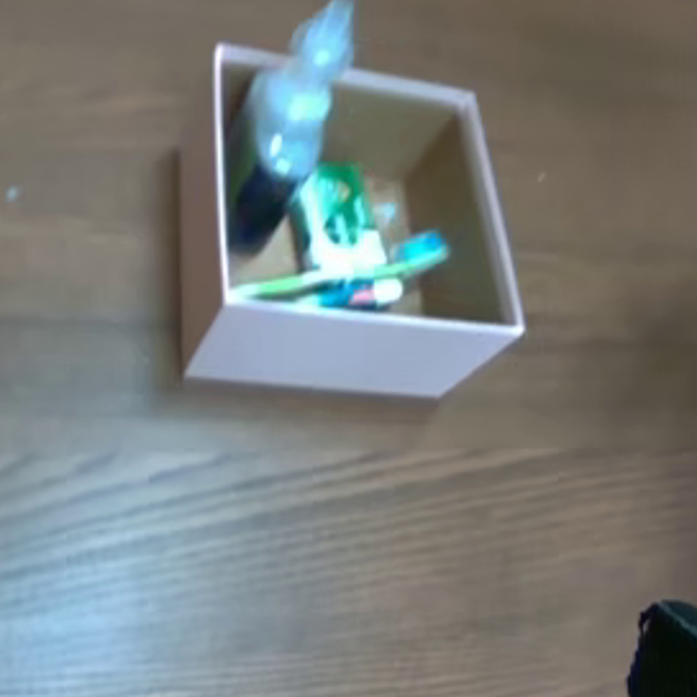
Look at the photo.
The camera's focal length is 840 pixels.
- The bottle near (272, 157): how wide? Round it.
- 5 cm
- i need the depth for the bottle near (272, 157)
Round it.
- 50 cm
